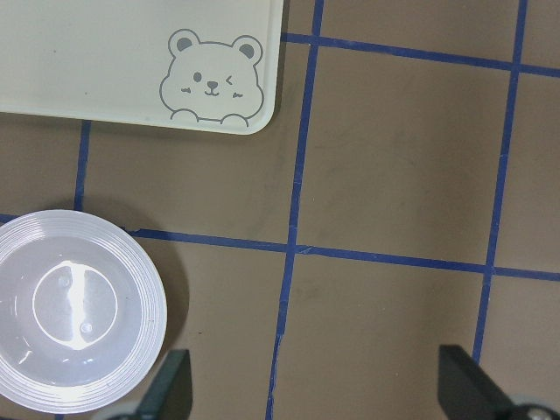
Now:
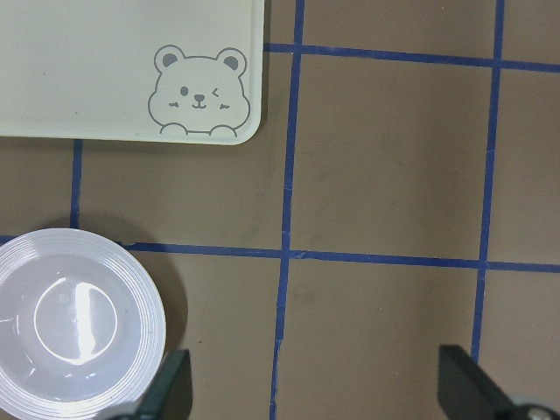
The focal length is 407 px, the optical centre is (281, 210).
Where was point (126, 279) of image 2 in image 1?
[129, 265]
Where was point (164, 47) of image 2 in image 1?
[179, 31]
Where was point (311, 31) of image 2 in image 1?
[329, 23]
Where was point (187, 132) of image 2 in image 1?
[198, 119]
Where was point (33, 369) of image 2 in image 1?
[29, 352]
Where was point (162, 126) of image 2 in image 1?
[173, 111]
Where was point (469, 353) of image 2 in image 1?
[470, 355]
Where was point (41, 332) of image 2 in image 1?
[39, 314]
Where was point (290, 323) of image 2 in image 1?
[292, 318]
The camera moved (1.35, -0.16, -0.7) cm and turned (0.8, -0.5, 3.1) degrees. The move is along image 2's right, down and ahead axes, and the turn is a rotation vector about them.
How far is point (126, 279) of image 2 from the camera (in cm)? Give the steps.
Same point in image 1: (129, 265)
Lens distortion: small
Corrected for the turn = (129, 265) rotated by (-0.8, 0.5, -3.1) degrees = (136, 279)
Parallax in x = 136 - 126 = 10 px
Pixels from centre = 136 - 281 = -145 px
Depth = (focal length × move right - pixels from centre × move ahead) / parallax = (407 × 1.35 - (-145) × (-0.7)) / 10 = (549.45 - 101.5) / 10 = 447.95 / 10 = 44.8 cm
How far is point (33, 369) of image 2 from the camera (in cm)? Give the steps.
Same point in image 1: (29, 352)
Lens distortion: small
Corrected for the turn = (29, 352) rotated by (-0.8, 0.5, -3.1) degrees = (41, 371)
Parallax in x = 41 - 33 = 8 px, too small to triangulate
Depth by eye ≈ 46.4 cm
